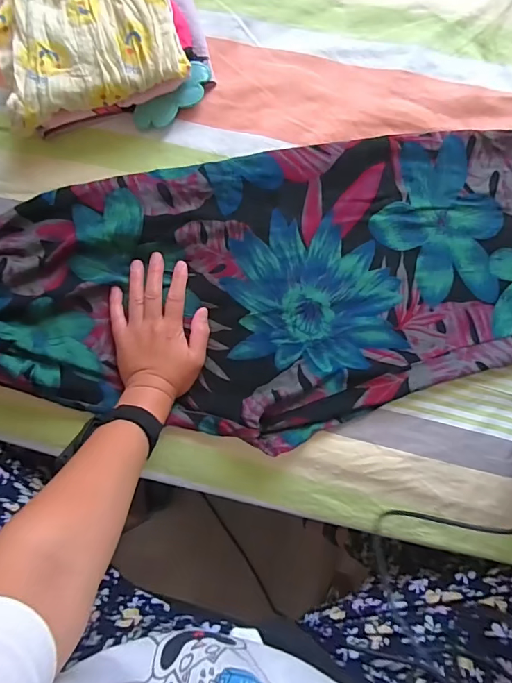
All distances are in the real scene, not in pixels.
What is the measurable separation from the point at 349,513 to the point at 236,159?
0.443 m

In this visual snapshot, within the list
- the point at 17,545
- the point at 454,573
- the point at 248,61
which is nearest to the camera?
the point at 17,545

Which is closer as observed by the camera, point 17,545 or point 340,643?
point 17,545

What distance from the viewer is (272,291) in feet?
1.619

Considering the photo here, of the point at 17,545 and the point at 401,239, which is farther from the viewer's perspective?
the point at 401,239

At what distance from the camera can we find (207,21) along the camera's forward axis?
467 mm

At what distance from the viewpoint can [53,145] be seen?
502 millimetres

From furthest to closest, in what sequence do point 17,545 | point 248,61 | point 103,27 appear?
point 248,61 → point 103,27 → point 17,545

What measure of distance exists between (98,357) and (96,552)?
229 mm

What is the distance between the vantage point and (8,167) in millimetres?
502

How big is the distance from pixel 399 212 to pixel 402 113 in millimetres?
119

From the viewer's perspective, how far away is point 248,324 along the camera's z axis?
1.646 feet

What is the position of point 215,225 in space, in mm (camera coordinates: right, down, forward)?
(-49, -145, 488)

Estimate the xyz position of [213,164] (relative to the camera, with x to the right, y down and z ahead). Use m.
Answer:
(-0.052, -0.220, 0.482)

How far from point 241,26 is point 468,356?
19.12 inches

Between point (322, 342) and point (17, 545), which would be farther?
point (322, 342)

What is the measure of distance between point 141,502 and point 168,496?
2.24 inches

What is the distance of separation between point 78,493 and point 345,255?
36.1 centimetres

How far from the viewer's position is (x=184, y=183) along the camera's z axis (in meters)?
0.479

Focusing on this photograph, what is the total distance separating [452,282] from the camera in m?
0.484

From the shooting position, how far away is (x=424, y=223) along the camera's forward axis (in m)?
0.479

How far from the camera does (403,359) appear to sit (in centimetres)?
49.3

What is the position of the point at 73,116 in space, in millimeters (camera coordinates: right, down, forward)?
(-221, -276, 472)
